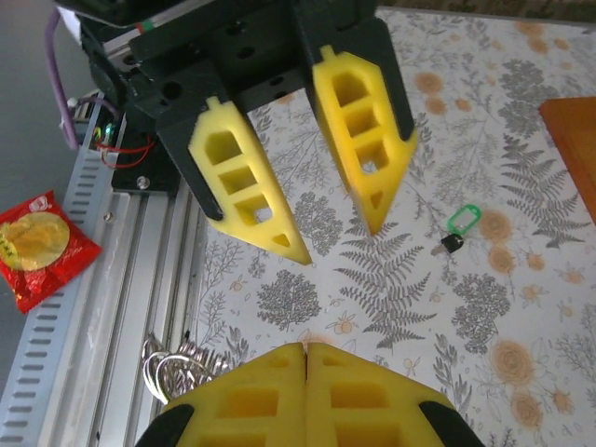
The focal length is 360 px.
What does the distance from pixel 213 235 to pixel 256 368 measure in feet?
1.04

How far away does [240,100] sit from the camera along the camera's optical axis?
0.509ft

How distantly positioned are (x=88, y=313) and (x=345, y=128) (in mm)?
332

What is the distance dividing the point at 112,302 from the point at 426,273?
31.8 centimetres

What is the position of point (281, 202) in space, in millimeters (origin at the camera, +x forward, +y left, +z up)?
(125, 7, 7)

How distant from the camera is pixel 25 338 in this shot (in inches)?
12.98

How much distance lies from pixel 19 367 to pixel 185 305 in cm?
15.0

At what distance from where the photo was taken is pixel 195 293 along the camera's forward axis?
14.12 inches

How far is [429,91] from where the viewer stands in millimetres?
488

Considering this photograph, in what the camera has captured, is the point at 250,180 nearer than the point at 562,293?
Yes

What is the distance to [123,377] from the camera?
0.32m

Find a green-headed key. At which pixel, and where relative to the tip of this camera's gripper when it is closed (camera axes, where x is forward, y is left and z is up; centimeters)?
(458, 225), offset (31.3, -17.6, 3.3)

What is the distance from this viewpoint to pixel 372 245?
0.39 metres

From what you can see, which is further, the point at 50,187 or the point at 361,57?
the point at 50,187

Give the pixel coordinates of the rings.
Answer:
(172, 369)

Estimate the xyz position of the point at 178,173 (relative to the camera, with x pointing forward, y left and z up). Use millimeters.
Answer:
(400, 135, 55)

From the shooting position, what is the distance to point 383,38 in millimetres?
115

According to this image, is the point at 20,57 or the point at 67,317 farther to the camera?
the point at 20,57

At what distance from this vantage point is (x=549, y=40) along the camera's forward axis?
549mm
